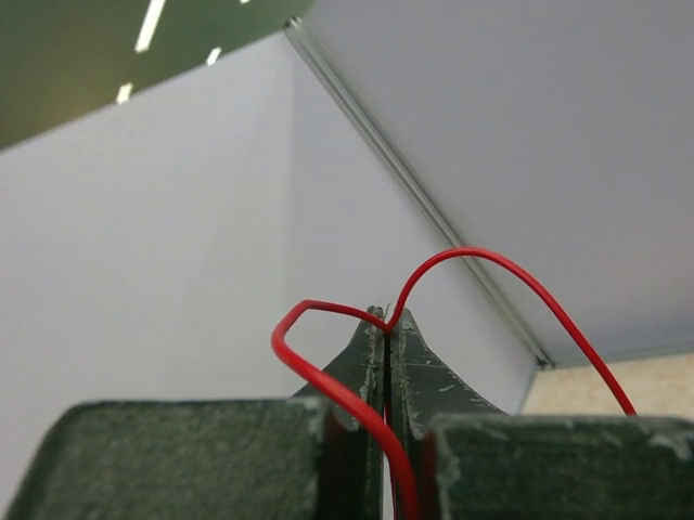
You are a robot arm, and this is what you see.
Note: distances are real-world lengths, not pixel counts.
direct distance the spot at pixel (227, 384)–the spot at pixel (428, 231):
55.1 cm.
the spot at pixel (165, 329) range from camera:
68.0 cm.
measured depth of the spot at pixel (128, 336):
65.3 cm.
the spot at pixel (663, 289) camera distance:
83.3 cm.
